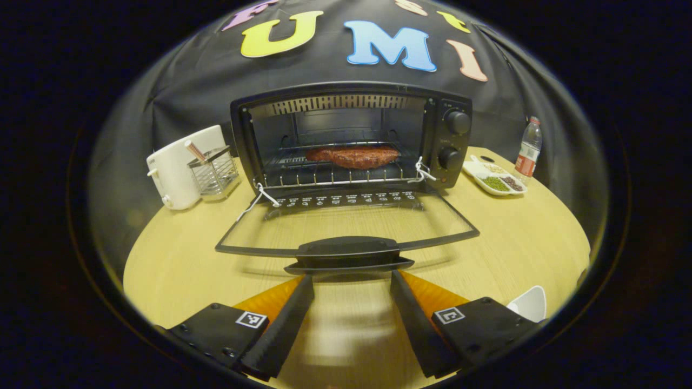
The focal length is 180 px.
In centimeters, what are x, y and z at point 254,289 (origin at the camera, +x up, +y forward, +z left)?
(-11.8, 15.0, 10.4)

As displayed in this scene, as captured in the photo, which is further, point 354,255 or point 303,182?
point 303,182

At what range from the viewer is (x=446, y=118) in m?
0.19

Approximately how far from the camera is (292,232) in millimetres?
230

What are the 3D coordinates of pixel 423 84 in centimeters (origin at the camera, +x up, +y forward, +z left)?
(47.6, 45.5, -28.4)

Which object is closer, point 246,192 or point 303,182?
point 303,182

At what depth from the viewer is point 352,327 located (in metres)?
0.12

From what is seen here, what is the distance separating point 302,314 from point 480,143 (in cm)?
87.4

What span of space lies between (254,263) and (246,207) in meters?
0.15

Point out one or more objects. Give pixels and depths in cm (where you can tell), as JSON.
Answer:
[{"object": "white toaster", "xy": [179, 167]}, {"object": "door handle", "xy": [348, 252], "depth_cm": 13.7}, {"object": "wire utensil holder", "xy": [213, 173]}, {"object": "white tray", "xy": [527, 303]}, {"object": "water bottle", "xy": [528, 147]}, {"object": "black electric oven", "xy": [351, 135]}]

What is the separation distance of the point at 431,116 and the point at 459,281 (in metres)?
0.25

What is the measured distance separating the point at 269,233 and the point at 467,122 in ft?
1.13

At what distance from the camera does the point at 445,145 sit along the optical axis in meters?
0.22

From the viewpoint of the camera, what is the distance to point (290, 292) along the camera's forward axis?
0.11 meters

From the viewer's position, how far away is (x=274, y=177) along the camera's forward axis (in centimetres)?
27.6

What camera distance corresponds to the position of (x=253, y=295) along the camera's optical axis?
14.3 cm

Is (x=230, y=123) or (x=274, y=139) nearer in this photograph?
(x=274, y=139)

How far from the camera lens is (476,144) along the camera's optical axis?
56.8cm
